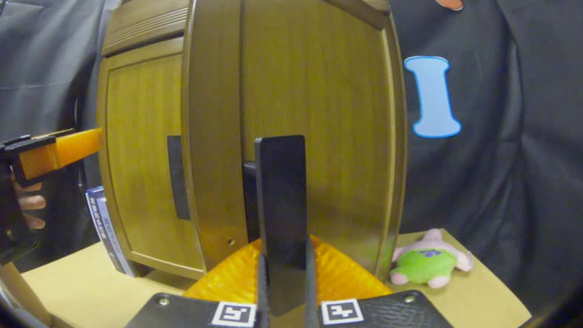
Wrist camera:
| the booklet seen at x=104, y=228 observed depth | 41.5 centimetres. |
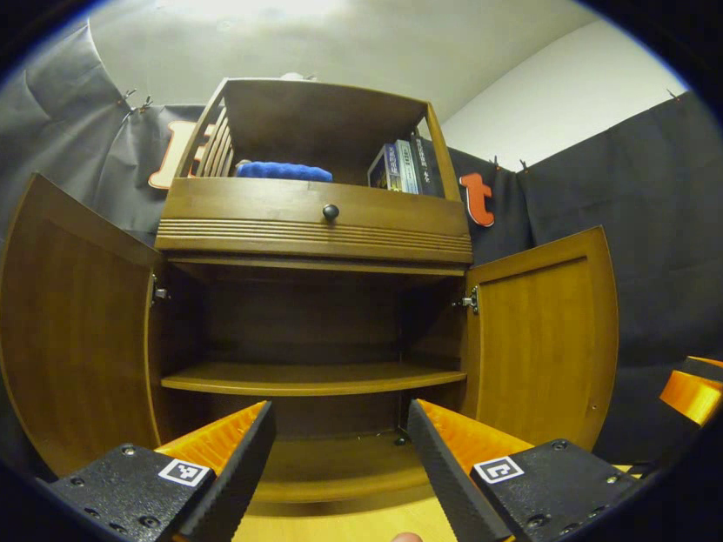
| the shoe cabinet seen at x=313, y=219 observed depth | 42.0 centimetres. |
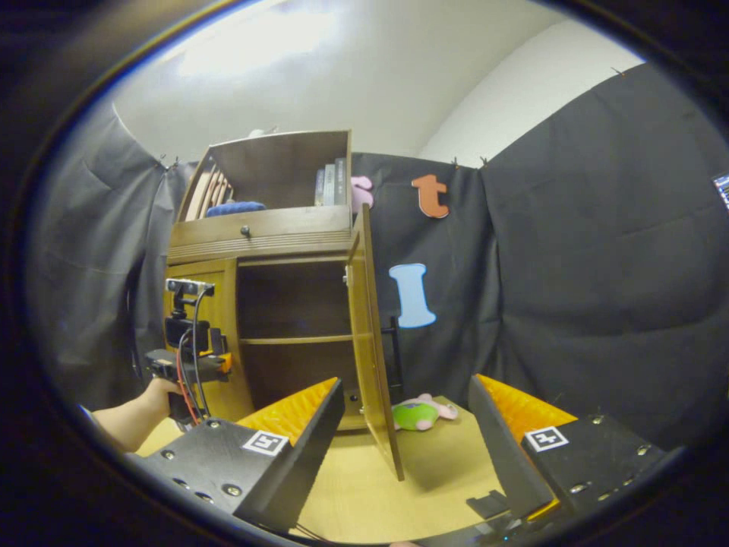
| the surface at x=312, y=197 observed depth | 107.7 centimetres. |
